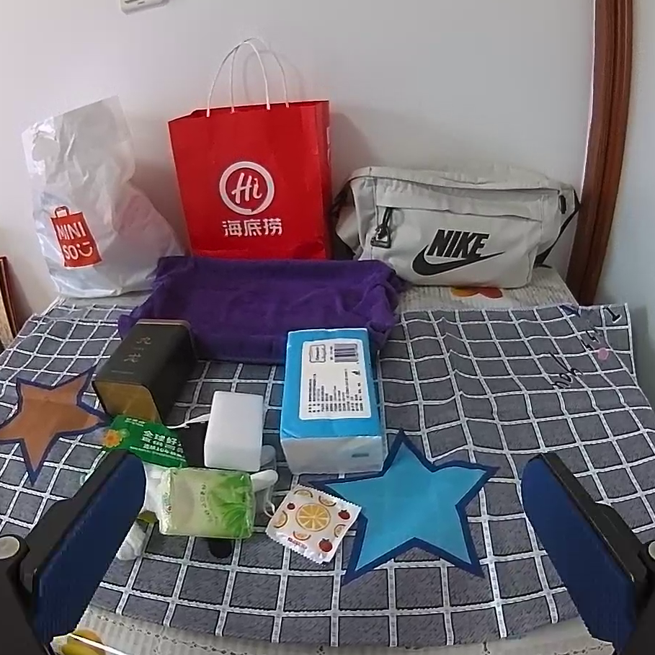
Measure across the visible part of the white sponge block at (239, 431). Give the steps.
True size ≈ 4.9 cm
Endpoints: (207, 428), (262, 434)
Apparent size = √((262 − 207)² + (434 − 428)²) = 55 px
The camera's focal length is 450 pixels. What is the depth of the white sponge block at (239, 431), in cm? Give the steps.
Depth = focal length × true size / apparent size = 450 × 4.9 / 55 = 40.1 cm
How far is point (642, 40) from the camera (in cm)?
48.1
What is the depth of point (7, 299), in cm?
86.4
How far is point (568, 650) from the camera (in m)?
0.24
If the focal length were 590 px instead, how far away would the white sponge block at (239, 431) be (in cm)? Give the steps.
Depth = focal length × true size / apparent size = 590 × 4.9 / 55 = 52.6 cm
